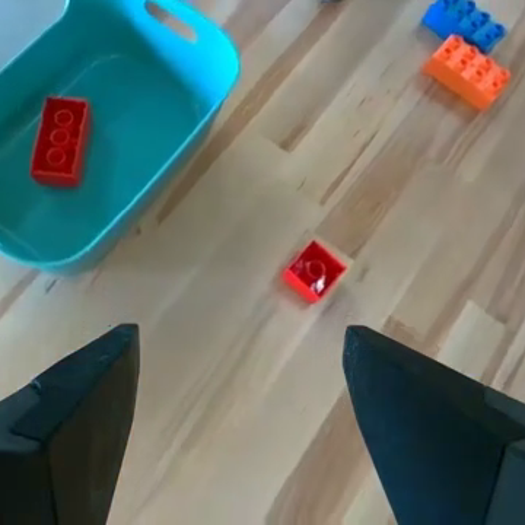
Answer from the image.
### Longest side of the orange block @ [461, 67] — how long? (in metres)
0.061 m

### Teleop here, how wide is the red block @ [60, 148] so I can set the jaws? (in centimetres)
3.7 cm

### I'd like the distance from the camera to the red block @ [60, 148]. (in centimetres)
34.3 cm

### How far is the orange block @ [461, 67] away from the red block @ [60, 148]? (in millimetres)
332 mm

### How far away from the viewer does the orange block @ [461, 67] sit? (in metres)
0.391 m

